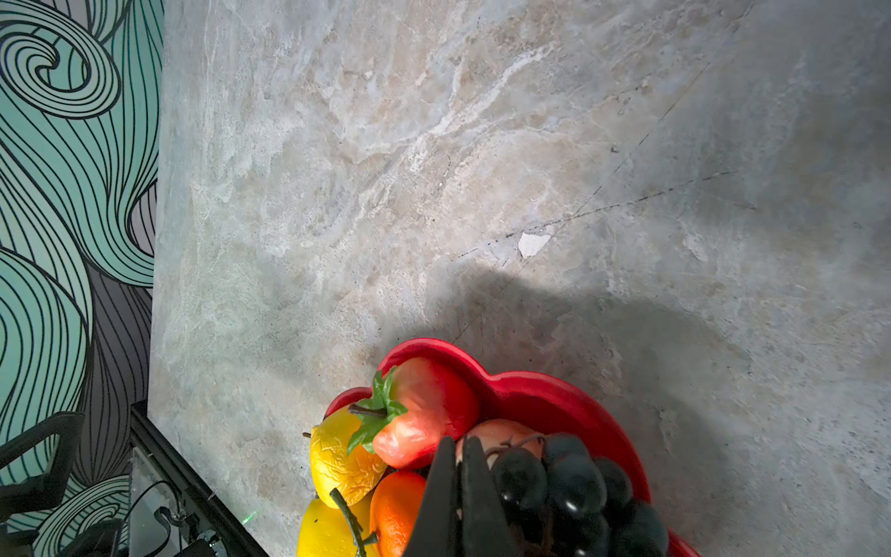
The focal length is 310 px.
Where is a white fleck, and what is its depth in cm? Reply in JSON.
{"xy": [533, 242], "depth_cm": 20.2}
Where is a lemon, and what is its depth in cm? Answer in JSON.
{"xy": [351, 472], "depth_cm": 18.1}
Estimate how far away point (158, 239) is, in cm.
47.4
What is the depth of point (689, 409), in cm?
16.7
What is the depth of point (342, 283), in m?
0.287
